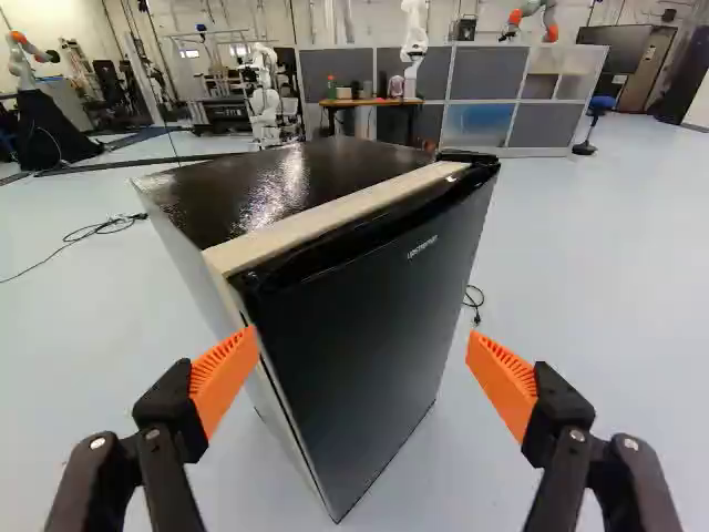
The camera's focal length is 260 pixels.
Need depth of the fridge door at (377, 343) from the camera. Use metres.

From the lens, the fridge door at (377, 343) is about 0.391 m away.

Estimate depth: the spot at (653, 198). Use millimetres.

The spot at (653, 198) is at a depth of 2367 mm.

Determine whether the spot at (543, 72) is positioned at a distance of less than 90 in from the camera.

no

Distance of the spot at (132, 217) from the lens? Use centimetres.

The z-distance from the camera to the spot at (132, 217) is 218.5 cm.

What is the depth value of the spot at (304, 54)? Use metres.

Measured from the camera, the spot at (304, 54) is 2.674 m away.

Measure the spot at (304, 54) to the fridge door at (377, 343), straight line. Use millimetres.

The direct distance between the spot at (304, 54) and the fridge door at (377, 343) works out to 3396 mm.

